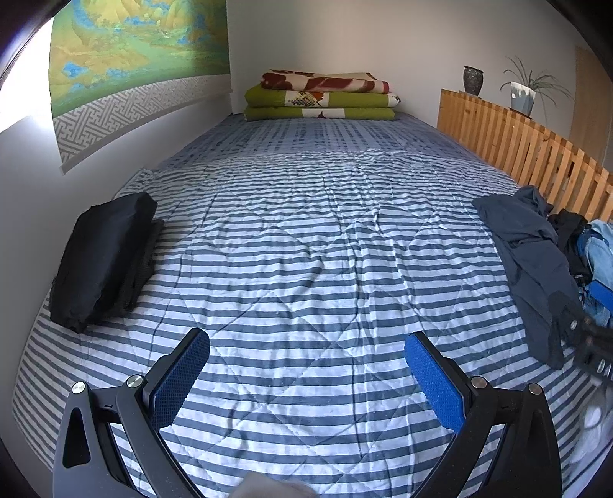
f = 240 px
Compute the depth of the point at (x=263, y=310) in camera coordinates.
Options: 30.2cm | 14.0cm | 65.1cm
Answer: 30.2cm
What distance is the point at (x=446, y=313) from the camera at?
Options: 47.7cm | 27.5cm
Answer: 27.5cm
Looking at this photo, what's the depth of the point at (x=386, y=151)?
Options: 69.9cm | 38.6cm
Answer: 69.9cm
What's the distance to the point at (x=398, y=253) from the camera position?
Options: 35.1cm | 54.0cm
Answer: 35.1cm
